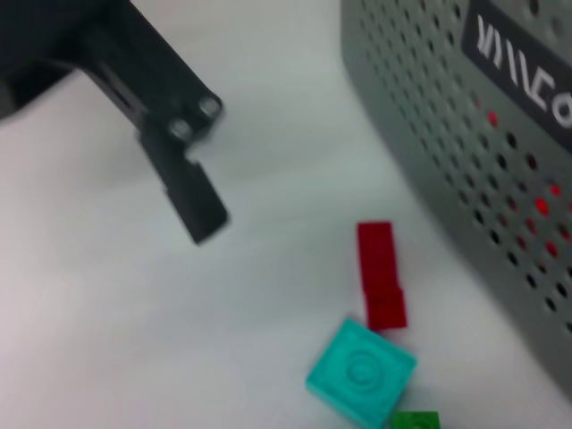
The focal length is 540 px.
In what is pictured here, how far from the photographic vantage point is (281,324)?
9.12 inches

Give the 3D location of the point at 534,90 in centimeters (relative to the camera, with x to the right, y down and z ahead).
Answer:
(7.0, -3.7, 15.8)

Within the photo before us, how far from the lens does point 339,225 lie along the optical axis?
0.260m

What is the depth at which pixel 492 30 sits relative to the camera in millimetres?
166

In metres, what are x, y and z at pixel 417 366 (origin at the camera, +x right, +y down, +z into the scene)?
(0.051, 0.060, 0.219)

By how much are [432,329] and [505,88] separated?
0.343 ft

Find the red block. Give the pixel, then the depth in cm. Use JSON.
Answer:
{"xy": [380, 273], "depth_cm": 23.2}

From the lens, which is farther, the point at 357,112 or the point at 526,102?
the point at 357,112

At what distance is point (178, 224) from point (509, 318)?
0.509ft

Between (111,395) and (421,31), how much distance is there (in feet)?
0.611

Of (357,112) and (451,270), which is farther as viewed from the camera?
(357,112)

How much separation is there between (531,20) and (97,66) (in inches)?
4.82

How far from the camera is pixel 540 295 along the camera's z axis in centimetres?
19.5

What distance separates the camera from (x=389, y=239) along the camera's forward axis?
0.790 ft

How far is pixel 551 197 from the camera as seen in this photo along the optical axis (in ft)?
0.553

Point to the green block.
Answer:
[415, 420]

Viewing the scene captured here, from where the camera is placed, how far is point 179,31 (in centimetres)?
35.2

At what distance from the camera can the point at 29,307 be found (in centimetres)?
24.2

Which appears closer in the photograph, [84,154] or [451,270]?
[451,270]

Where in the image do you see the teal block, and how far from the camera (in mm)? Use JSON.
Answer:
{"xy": [363, 372], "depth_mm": 208}
